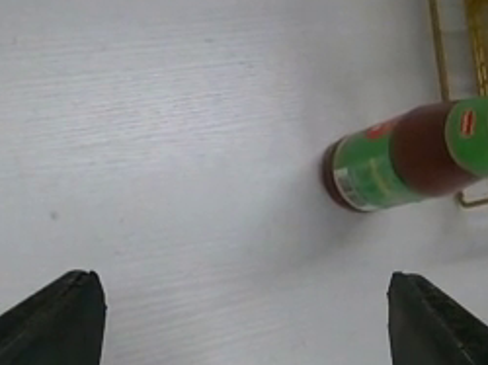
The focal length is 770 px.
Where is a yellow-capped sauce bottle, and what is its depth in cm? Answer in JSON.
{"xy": [446, 145], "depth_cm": 39.3}
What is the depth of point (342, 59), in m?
0.522
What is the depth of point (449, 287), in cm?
53.5
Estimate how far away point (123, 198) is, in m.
0.447
